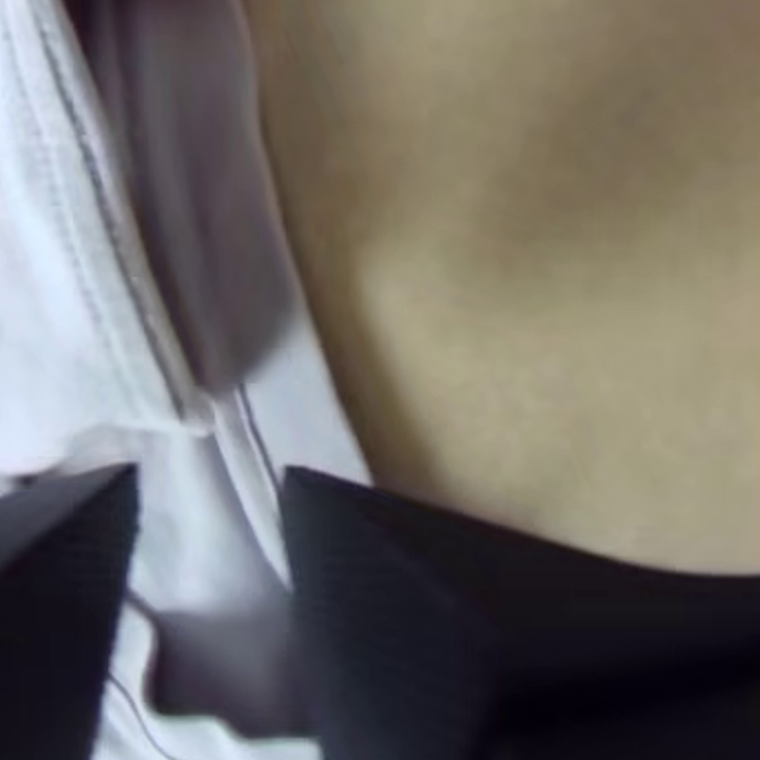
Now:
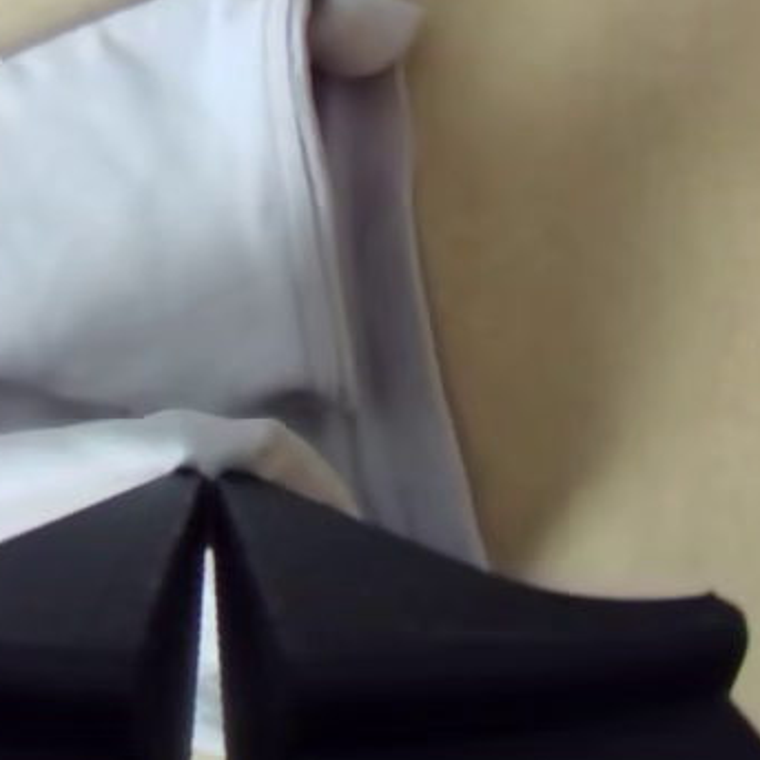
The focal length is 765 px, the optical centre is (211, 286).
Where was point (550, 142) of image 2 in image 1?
[445, 29]
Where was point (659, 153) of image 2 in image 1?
[599, 24]
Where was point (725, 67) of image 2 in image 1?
out of view
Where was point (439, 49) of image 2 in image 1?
out of view
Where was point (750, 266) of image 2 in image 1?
[747, 164]
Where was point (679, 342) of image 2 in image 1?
[664, 280]
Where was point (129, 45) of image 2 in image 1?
out of view
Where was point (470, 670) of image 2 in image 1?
on the gripper
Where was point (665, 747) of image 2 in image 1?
on the gripper
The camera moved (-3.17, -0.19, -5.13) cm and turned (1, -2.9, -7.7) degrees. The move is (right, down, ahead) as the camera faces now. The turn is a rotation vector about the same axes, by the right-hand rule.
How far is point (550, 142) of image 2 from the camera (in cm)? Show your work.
Same point in image 1: (445, 29)
Lens distortion: too large to triangulate
Estimated depth ≈ 18.2 cm
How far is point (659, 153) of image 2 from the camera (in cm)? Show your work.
Same point in image 1: (599, 24)
Lens distortion: too large to triangulate
Estimated depth ≈ 17.2 cm
